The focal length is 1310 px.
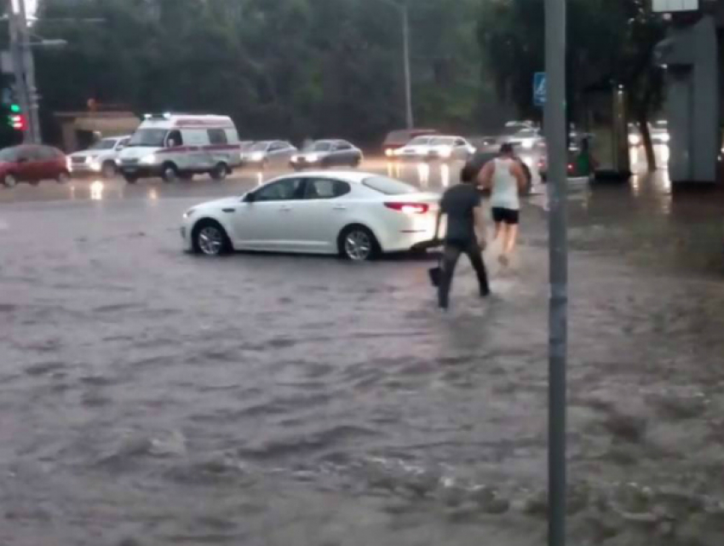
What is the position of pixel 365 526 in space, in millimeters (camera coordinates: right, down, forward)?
(21, 1372, 7066)

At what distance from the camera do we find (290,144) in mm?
73375

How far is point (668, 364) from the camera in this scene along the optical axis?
11125mm

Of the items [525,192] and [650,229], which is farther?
[525,192]

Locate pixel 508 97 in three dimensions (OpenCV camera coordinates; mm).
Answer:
(5287, -6314, 47031)

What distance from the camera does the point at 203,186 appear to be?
144 feet

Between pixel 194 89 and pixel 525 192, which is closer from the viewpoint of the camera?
pixel 525 192

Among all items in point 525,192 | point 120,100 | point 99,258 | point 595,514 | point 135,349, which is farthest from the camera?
point 120,100

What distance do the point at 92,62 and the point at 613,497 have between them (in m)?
66.5

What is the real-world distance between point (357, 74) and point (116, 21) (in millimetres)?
14197

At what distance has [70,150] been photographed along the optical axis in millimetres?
67812

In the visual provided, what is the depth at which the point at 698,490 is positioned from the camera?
7543 millimetres

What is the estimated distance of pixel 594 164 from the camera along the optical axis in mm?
38531

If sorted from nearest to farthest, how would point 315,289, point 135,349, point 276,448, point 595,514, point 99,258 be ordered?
point 595,514 < point 276,448 < point 135,349 < point 315,289 < point 99,258

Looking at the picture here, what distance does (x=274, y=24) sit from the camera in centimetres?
7719

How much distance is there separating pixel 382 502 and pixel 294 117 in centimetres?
7028

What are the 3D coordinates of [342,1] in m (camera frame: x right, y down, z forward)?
(-1.14, -16.12, 77.56)

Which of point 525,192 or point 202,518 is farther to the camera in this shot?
point 525,192

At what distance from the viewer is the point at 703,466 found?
8.03 metres

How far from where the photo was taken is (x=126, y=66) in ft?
234

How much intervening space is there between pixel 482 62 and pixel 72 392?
41.1m

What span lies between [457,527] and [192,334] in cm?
685

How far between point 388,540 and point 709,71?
27989 mm
